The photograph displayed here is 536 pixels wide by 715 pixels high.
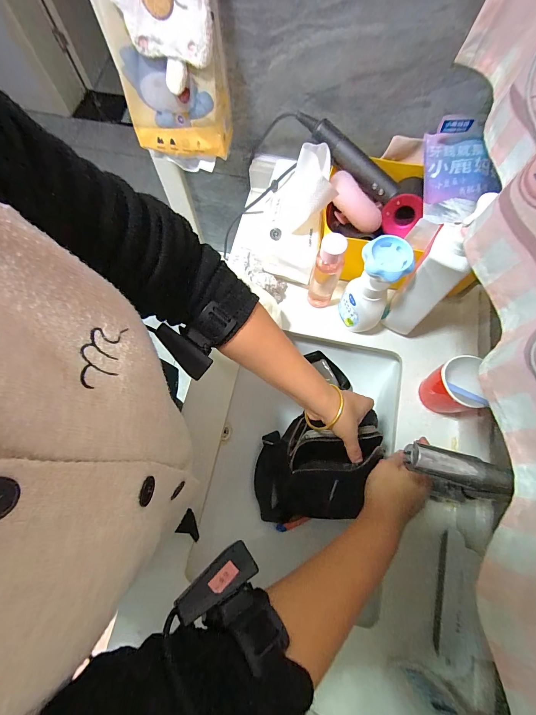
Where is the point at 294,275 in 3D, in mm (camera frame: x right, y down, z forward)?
(50, -154, 580)

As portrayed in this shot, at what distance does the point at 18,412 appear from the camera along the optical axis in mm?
148

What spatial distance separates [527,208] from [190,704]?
42.1cm

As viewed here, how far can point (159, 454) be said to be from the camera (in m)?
0.244

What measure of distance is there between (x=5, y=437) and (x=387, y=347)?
558 mm

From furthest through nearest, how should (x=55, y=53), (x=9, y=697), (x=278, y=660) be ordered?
(x=55, y=53)
(x=278, y=660)
(x=9, y=697)

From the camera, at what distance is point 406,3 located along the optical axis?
42.0 centimetres

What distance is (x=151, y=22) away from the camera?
1.481ft

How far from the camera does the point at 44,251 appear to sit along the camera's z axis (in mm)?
162

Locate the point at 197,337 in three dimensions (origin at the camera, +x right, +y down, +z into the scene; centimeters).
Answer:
(-7.8, -2.2, 33.8)

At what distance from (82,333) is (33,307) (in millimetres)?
29

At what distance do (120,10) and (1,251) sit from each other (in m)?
0.531

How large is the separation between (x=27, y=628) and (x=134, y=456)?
0.094 m

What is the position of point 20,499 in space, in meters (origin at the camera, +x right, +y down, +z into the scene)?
(-0.125, 0.073, 0.155)

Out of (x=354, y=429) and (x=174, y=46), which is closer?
(x=354, y=429)

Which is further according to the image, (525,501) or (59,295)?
(525,501)

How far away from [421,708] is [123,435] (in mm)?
452

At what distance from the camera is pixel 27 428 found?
0.153m

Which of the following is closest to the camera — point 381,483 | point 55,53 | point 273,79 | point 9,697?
point 9,697

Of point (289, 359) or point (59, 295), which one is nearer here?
point (59, 295)

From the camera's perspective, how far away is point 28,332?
0.561ft

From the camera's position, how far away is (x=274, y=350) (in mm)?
349

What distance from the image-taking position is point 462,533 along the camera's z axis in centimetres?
44.2
